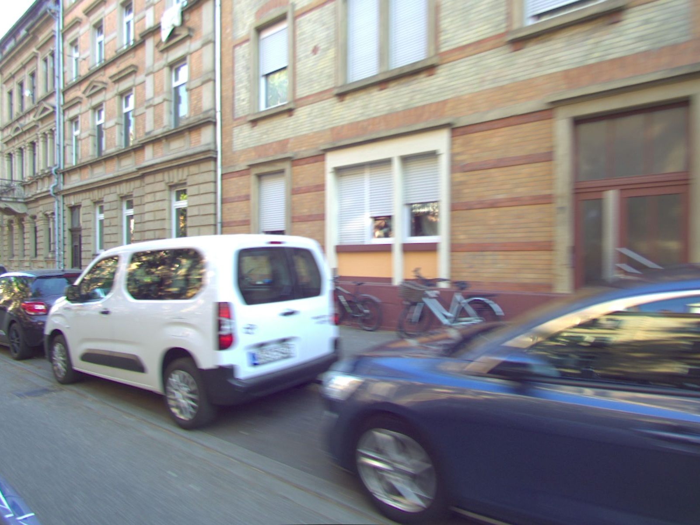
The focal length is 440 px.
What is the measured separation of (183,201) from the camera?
14963 millimetres

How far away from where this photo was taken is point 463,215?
7929 millimetres

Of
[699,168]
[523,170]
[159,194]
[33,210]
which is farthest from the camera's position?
[33,210]

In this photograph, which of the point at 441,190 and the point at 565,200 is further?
the point at 441,190

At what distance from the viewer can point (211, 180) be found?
40.3 feet

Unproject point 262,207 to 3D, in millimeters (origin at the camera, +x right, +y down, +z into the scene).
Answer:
(-2293, -1414, 11367)

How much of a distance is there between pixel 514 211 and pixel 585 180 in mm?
1113

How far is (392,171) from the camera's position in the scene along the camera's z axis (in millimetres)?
8974

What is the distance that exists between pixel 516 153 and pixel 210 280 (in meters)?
5.70

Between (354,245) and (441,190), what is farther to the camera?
(354,245)

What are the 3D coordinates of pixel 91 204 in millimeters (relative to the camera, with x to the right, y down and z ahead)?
(-10631, -2308, 17620)

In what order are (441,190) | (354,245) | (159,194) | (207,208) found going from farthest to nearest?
1. (159,194)
2. (207,208)
3. (354,245)
4. (441,190)

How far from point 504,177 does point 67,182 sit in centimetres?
1916

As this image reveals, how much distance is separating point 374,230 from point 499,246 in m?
2.78

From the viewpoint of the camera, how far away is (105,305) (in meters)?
4.73

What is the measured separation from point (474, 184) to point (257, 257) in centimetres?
496

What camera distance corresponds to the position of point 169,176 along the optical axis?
1354 cm

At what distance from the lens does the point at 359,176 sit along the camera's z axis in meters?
9.47

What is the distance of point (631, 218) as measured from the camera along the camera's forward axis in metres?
6.57

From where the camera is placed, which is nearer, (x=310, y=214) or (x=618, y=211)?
(x=618, y=211)

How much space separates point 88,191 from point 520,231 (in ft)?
56.0

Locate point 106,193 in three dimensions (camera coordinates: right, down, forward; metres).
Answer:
(-9.40, -2.59, 16.57)

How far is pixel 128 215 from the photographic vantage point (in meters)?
16.1
